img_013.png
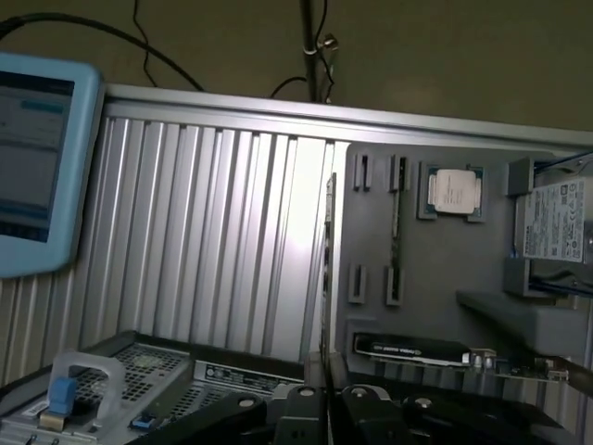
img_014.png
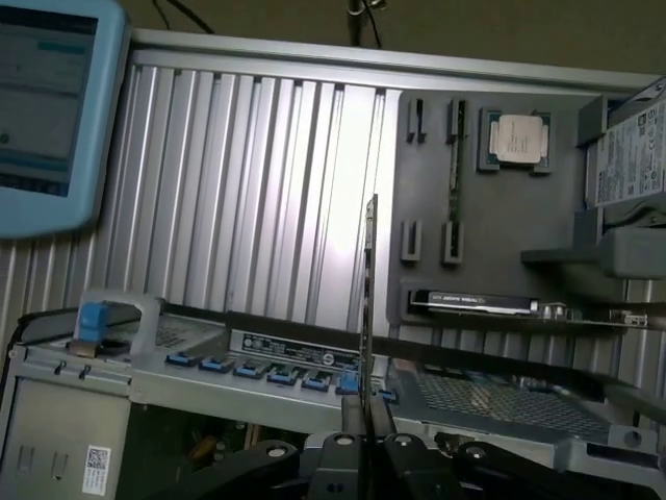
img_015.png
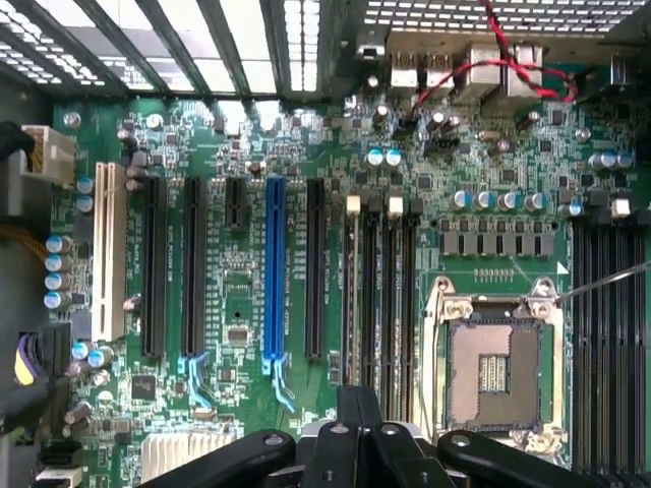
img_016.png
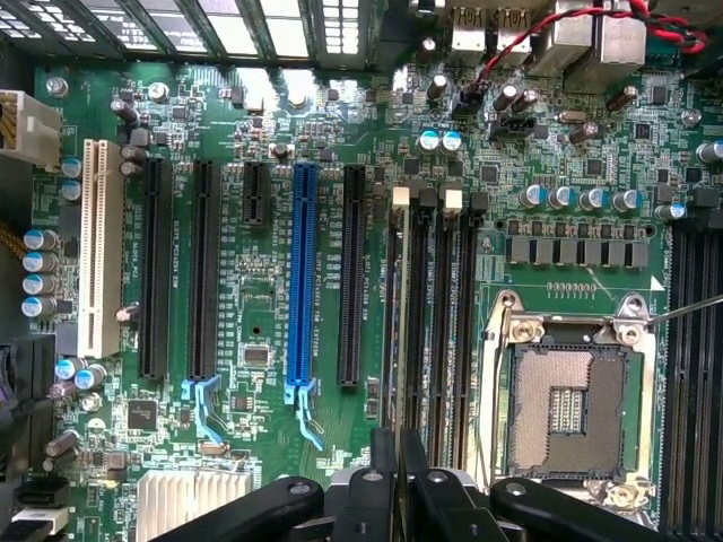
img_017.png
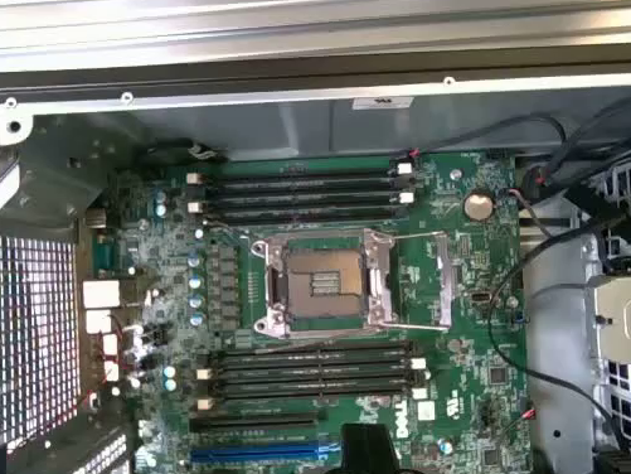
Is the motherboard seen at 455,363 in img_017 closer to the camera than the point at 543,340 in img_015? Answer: no
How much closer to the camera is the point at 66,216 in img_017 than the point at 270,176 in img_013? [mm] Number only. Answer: 85
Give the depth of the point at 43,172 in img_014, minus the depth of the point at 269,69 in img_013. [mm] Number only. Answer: -869
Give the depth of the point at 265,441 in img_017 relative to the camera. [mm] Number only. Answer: 353
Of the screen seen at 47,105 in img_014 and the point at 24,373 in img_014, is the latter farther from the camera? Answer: no
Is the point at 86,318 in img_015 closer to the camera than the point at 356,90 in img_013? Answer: yes
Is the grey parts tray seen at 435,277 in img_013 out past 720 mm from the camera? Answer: no
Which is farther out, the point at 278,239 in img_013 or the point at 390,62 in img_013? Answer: point at 390,62 in img_013
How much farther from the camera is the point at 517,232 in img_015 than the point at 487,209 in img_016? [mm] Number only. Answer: 40
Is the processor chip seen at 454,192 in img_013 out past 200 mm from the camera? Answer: yes
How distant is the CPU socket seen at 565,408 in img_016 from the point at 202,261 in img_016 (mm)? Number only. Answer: 168
